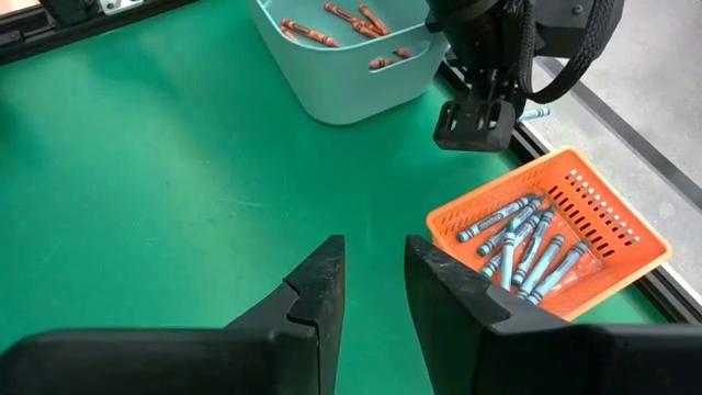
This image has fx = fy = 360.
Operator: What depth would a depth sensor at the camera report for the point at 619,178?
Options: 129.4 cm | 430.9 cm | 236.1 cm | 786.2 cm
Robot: 129.4 cm
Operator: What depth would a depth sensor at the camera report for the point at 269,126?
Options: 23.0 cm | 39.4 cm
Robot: 39.4 cm
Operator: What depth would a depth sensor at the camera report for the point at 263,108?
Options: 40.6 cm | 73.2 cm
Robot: 40.6 cm
